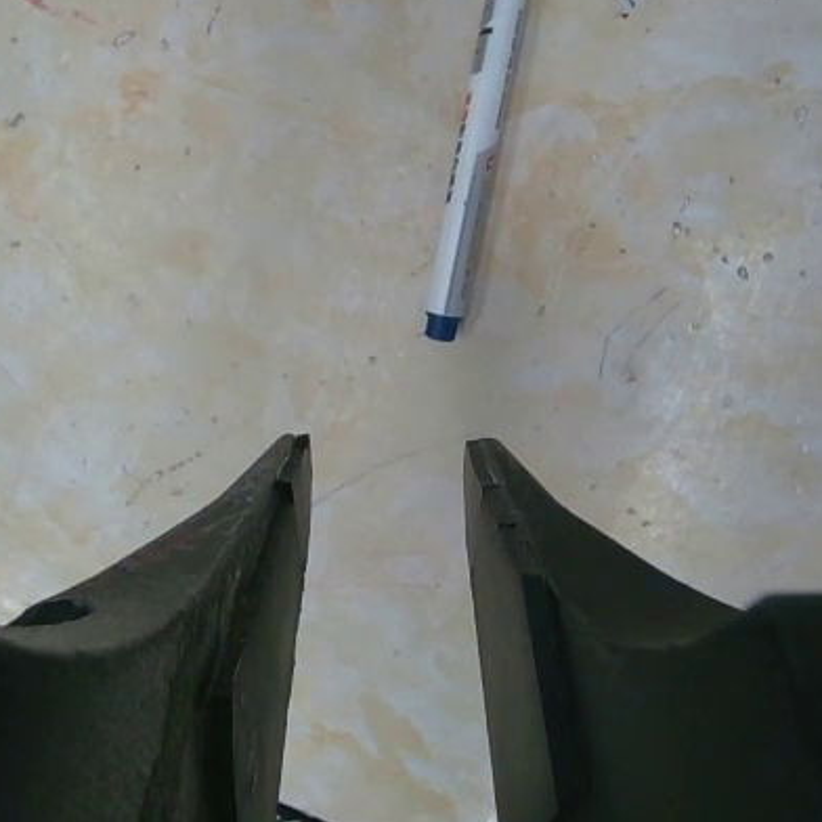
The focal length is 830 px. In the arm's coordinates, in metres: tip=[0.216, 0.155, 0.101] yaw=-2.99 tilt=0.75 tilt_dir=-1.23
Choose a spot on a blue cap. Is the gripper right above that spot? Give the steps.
Blue cap: at (441, 328)
Spot straight below the gripper: (448, 356)
Gap right in the image ≈ -0.001 m
Gap up in the image ≈ 0.009 m
Image right, in the arm's axes = (cos(yaw), sin(yaw)) = (cos(-2.99), sin(-2.99)) = (-0.989, -0.151)
Image up, in the arm's axes = (-sin(yaw), cos(yaw)) = (0.151, -0.989)
Move = gap right × image right + gap up × image up = -0.001 × (-0.989, -0.151) + 0.009 × (0.151, -0.989) = (0.002, -0.009) m
Goal = tip + move = (0.216, 0.155) + (0.002, -0.009) = (0.218, 0.146) m
Length of the move = √(0.002² + (-0.009)²) = 0.009 m
Lined up (within 0.02 m)? 0.009 < 0.02, so yes
